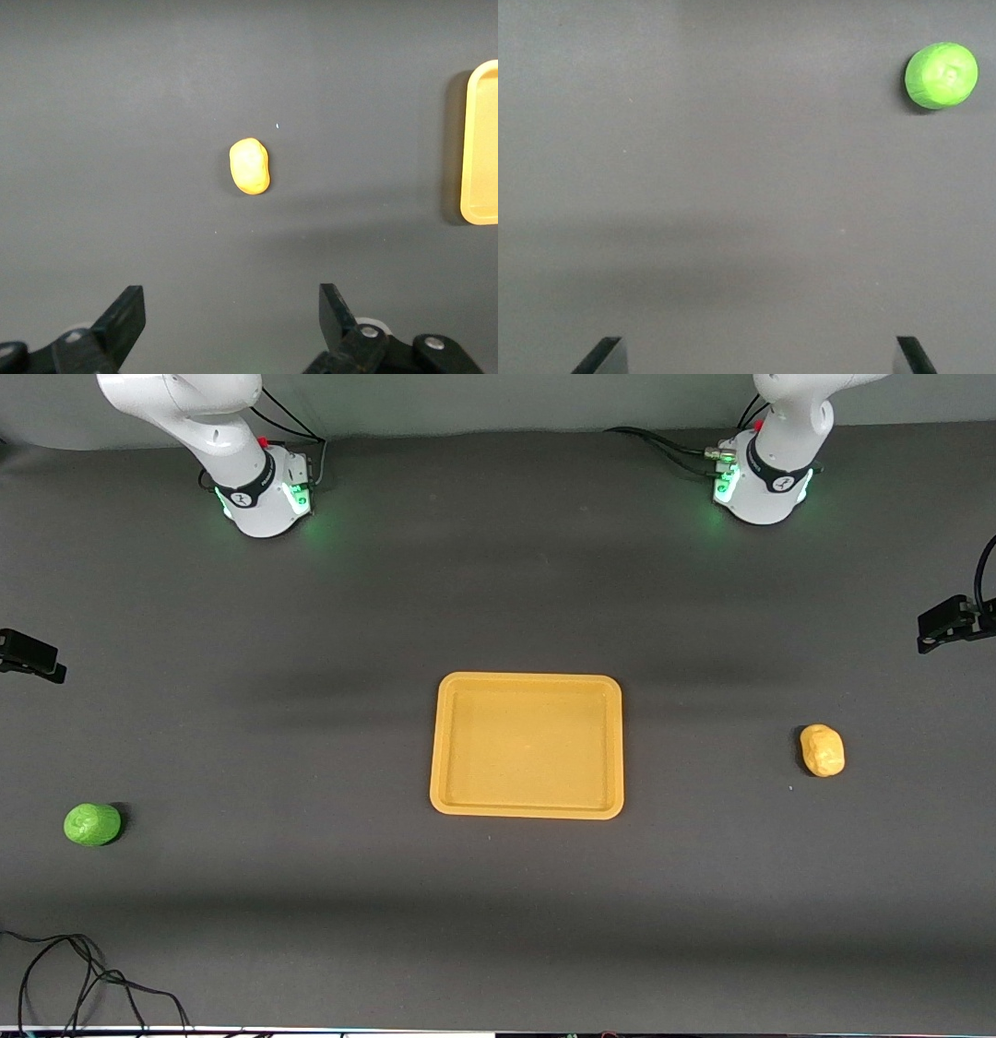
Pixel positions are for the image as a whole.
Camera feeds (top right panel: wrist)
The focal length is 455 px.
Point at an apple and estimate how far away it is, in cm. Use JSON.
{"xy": [942, 75], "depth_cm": 47.4}
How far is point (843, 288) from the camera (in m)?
0.593
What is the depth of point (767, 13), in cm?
52.4
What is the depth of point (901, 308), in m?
0.598
